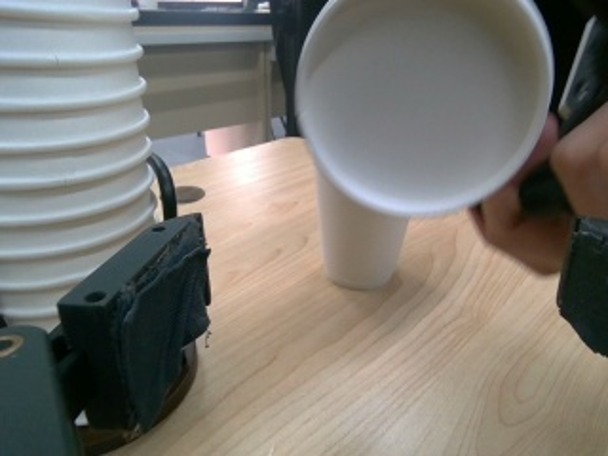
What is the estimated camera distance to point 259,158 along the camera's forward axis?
0.59 meters

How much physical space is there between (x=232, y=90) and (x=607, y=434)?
1847mm

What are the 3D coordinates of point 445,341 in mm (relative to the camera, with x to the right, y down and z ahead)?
(99, 79, 278)

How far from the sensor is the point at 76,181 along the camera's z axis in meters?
0.16

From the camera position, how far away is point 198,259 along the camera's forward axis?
9.4 cm

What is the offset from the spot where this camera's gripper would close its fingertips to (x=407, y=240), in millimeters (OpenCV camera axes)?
(81, 6, 286)

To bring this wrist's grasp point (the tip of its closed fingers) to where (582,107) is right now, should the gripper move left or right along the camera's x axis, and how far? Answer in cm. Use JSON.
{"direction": "right", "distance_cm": 7.6}

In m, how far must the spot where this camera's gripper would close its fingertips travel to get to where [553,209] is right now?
0.07

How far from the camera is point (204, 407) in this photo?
23.6cm

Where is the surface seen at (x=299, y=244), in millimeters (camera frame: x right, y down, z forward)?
(-3, 15, 390)

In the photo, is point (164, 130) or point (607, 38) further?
point (164, 130)

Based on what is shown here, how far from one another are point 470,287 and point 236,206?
256 millimetres

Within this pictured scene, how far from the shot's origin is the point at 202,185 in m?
0.51

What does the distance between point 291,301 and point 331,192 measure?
8.9cm

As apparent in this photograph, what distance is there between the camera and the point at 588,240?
0.08 metres

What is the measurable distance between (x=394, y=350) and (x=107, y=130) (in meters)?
0.21

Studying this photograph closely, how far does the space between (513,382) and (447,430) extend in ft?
0.20

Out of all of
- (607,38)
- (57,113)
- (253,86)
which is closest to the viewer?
(607,38)

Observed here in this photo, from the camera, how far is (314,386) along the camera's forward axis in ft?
0.81

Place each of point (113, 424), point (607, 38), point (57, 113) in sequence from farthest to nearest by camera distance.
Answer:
point (57, 113) > point (607, 38) > point (113, 424)

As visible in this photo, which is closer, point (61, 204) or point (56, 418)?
point (56, 418)

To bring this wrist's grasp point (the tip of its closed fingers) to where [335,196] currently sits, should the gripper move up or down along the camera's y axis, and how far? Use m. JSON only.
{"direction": "up", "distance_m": 0.029}

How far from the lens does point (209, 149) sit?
252.5 cm

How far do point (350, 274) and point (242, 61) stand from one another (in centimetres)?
170.0

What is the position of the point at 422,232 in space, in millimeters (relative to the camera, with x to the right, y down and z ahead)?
(122, 5, 412)

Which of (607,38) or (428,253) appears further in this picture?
(428,253)

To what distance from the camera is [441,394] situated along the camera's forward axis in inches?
9.45
